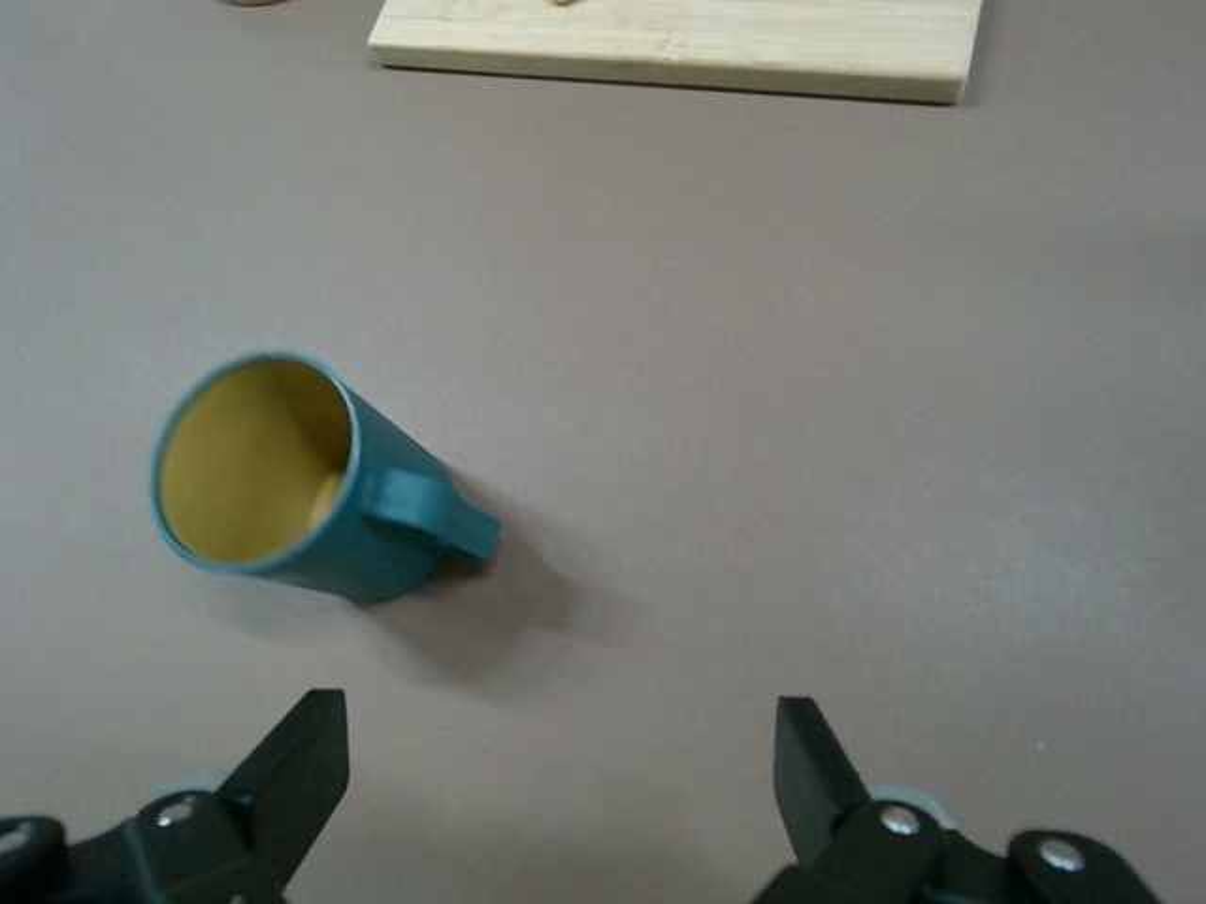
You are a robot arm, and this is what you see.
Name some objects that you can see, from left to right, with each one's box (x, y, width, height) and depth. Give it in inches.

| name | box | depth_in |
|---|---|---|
| blue mug | [153, 352, 346, 249] | 12.0 |
| wooden board | [369, 0, 611, 104] | 13.8 |

